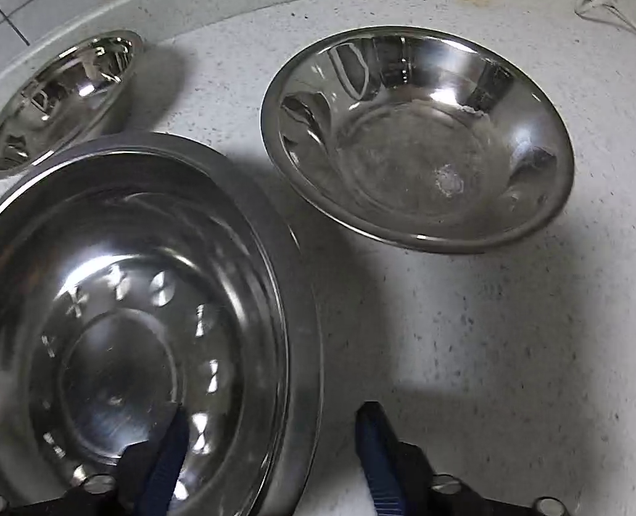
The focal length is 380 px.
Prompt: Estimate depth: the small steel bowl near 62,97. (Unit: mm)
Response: 195

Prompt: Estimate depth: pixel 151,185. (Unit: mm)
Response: 131

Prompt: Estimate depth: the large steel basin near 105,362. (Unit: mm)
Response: 132

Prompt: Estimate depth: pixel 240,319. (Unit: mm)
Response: 130

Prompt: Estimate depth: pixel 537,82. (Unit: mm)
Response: 181

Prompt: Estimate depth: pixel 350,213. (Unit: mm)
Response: 129

